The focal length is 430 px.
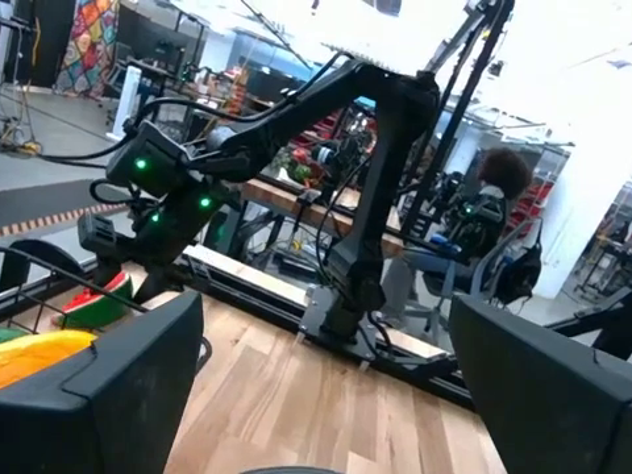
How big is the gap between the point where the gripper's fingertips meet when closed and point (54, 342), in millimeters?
318

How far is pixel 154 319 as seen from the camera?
84 millimetres

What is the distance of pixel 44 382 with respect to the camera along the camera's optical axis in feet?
0.194

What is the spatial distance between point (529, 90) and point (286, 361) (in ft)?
17.203

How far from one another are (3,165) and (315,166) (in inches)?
109.18

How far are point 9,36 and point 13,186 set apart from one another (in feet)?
6.453

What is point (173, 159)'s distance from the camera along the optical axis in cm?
46.8

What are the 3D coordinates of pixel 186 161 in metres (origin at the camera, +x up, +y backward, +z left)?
(0.085, -0.475, 0.147)

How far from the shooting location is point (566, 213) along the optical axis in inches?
188.69

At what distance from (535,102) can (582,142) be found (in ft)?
2.218

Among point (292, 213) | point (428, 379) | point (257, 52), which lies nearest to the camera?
point (428, 379)

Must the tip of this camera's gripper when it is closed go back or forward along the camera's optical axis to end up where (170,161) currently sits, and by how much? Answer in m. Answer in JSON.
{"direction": "forward", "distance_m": 0.357}

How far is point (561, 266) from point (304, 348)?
16.515 feet

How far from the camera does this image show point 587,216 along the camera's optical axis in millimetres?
4711

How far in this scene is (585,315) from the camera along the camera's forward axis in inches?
24.40

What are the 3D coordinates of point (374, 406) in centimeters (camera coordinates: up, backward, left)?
(-23.3, -58.8, -8.0)

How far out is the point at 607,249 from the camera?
5034 millimetres

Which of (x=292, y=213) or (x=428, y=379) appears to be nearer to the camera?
(x=428, y=379)

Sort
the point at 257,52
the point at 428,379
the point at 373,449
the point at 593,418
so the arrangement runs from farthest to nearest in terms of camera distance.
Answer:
the point at 257,52, the point at 428,379, the point at 373,449, the point at 593,418

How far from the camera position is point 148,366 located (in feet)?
0.235

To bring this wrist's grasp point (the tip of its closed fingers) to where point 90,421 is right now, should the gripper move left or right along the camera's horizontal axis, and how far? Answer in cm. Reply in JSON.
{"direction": "left", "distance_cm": 3.5}

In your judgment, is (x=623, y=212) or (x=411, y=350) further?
(x=623, y=212)

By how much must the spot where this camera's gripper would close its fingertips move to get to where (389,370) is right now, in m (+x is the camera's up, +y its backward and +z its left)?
(-0.192, -0.568, -0.110)

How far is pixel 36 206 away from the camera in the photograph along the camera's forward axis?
2.774 m

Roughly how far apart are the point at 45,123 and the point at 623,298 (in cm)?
553.2

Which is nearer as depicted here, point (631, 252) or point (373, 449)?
point (373, 449)

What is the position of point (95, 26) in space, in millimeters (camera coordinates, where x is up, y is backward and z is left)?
(2715, -5350, 2854)
